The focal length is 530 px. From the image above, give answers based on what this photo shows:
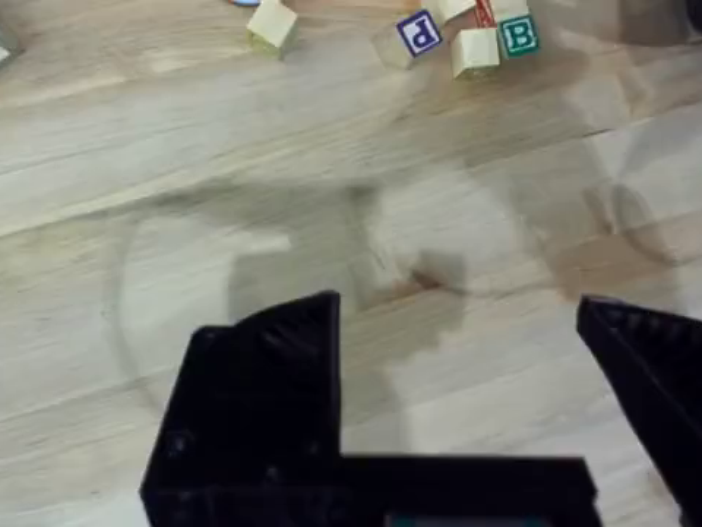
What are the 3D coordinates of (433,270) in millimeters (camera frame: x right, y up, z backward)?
(71, -6, -458)

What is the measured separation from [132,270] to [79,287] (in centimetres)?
4.3

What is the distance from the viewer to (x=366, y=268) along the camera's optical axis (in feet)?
1.477

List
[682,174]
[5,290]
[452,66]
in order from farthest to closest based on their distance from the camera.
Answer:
[682,174] > [452,66] > [5,290]

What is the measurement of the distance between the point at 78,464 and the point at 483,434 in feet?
1.103

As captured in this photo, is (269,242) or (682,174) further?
(682,174)

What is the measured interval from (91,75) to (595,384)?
0.500 meters

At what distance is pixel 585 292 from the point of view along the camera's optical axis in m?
0.478

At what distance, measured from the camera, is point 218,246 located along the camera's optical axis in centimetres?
43.4

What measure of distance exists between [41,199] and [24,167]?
0.093 ft

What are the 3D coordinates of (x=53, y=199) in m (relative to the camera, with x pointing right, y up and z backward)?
(-0.235, 0.050, -0.417)

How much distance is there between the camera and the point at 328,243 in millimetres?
446

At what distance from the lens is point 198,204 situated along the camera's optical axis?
0.432 metres

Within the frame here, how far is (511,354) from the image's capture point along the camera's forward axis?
46.8 centimetres

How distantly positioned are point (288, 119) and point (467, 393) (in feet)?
0.911

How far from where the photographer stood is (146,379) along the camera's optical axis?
426mm

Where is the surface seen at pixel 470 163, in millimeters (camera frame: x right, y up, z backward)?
(103, 86, -462)

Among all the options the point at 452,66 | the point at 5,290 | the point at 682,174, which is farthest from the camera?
the point at 682,174

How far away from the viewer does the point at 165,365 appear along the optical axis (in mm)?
428

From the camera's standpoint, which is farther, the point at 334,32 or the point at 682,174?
the point at 682,174

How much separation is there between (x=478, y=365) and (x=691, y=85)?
12.55 inches

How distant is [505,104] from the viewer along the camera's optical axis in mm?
467

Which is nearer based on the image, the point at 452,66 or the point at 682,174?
the point at 452,66
